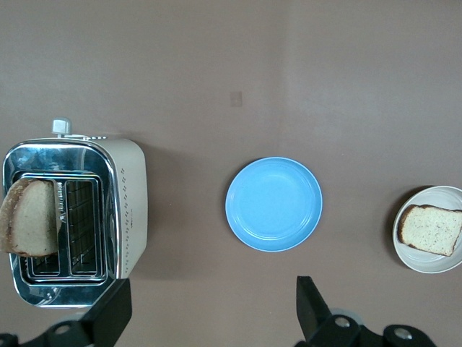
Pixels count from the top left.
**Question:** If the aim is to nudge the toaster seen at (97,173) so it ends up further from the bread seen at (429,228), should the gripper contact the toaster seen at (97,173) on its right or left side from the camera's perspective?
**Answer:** right

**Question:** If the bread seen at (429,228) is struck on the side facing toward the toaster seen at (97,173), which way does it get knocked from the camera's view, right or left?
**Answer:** right

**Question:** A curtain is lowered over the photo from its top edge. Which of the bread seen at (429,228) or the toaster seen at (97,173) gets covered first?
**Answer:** the toaster

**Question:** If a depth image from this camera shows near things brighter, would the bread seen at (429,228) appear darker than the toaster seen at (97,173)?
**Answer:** yes

